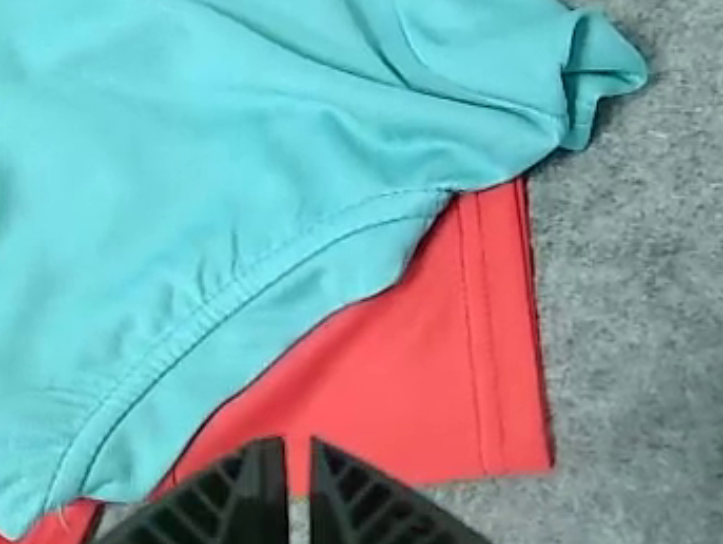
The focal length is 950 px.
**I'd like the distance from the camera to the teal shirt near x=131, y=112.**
Approx. 0.294 m.

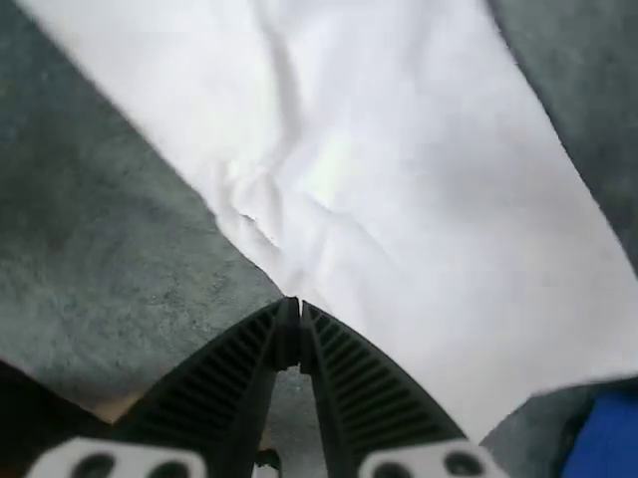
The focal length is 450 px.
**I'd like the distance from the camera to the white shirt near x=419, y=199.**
Approx. 0.213 m.

